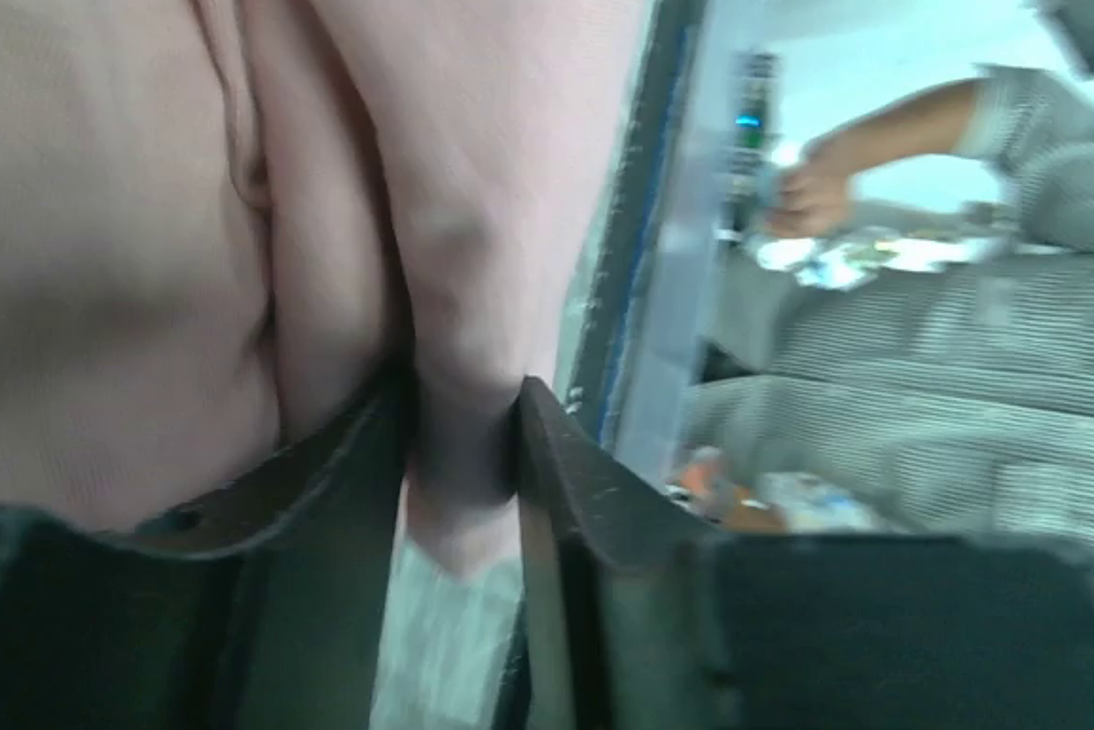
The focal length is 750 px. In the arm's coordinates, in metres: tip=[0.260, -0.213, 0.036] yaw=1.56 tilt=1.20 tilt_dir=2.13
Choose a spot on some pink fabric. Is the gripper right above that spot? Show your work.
Pink fabric: at (211, 88)
Where the gripper would land: (344, 364)
Offset right in the picture ≈ -0.031 m
Offset up in the picture ≈ 0.060 m
Picture right, in the arm's axes = (cos(yaw), sin(yaw)) = (cos(1.56), sin(1.56)) = (0.011, 1.000)
Picture up, in the arm's axes = (-sin(yaw), cos(yaw)) = (-1.000, 0.011)
Move = offset right · picture right + offset up · picture up = -0.031 · (0.011, 1.000) + 0.060 · (-1.000, 0.011) = (-0.060, -0.030) m
Goal = tip + move = (0.260, -0.213) + (-0.060, -0.030) = (0.200, -0.243) m
Distance to move = √((-0.060)² + (-0.030)²) = 0.067 m
Lined up (within 0.02 m)? 0.067 ≥ 0.02, so no
